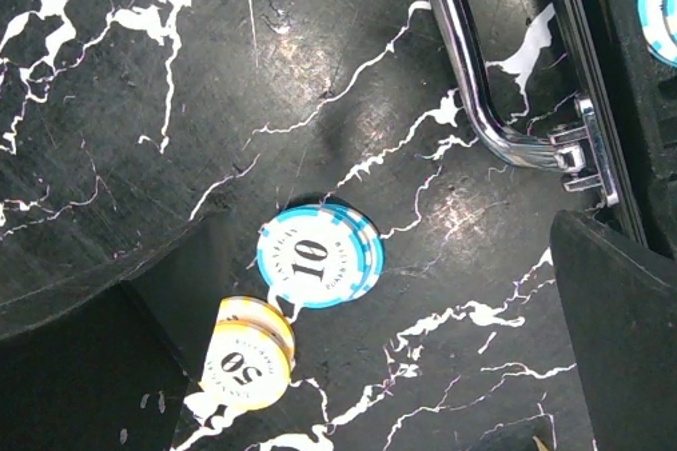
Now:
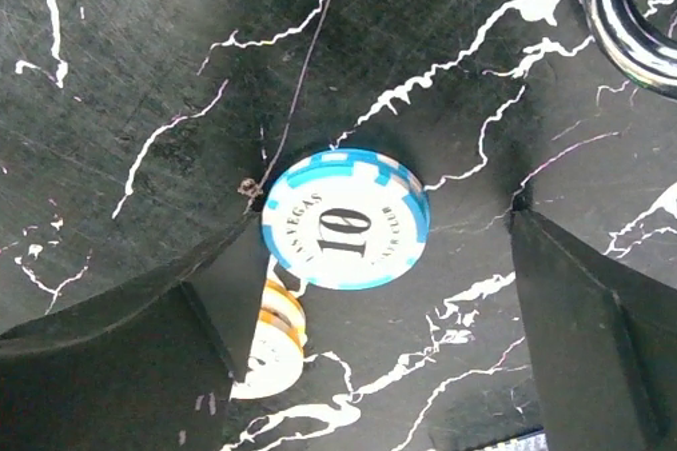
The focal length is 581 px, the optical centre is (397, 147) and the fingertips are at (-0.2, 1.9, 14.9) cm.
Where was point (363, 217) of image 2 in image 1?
[323, 248]
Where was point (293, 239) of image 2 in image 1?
[276, 262]
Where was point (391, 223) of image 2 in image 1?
[341, 254]
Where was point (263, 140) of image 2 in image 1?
[278, 195]
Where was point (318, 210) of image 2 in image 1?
[294, 240]
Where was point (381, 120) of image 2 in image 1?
[352, 185]
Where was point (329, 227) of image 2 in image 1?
[300, 254]
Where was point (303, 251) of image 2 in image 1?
[282, 272]
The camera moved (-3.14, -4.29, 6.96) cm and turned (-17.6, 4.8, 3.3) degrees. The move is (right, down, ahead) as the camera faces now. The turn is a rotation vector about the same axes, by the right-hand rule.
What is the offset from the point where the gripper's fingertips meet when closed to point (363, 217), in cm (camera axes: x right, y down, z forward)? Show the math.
In image 1: (323, 248)
Lens distortion: small
Without the rotation = (323, 248) rotated by (17.6, -4.8, -3.3) degrees = (274, 74)
Shift in y = 74 - 217 = -143 px
Pixels from centre = 74 - 147 = -73 px
Depth = (focal length · move down - pixels from centre · move ahead) / shift = (581 · (-4.29) - (-73) · 6.96) / (-143) = (-2492.49 - (-508.08)) / (-143) = -1984.41 / (-143) = 13.9 cm
Right of the camera = (x - centre x) · depth / focal length = (363 - 397) · 13.9 / 581 = -0.8 cm
Down from the camera = (y - centre y) · depth / focal length = (217 - 147) · 13.9 / 581 = 1.7 cm
From the fingertips = (right, down, depth) - fingertips = (-0.8, 1.7, 13.9) - (-0.2, 1.9, 14.9) = (-0.6, -0.2, -1.0) cm
Would the fingertips close on that exact spot? maybe
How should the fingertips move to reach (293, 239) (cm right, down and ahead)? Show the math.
In image 1: (276, 262)
Lens distortion: small
Without the rotation = (276, 262) rotated by (17.6, -4.8, -3.3) degrees = (228, 91)
Shift in y = 91 - 239 = -148 px
Pixels from centre = 91 - 147 = -56 px
Depth = (focal length · move down - pixels from centre · move ahead) / shift = (581 · (-4.29) - (-56) · 6.96) / (-148) = (-2492.49 - (-389.76)) / (-148) = -2102.73 / (-148) = 14.2 cm
Right of the camera = (x - centre x) · depth / focal length = (293 - 397) · 14.2 / 581 = -2.5 cm
Down from the camera = (y - centre y) · depth / focal length = (239 - 147) · 14.2 / 581 = 2.2 cm
From the fingertips = (right, down, depth) - fingertips = (-2.5, 2.2, 14.2) - (-0.2, 1.9, 14.9) = (-2.3, 0.3, -0.7) cm
Would the fingertips close on that exact spot? maybe
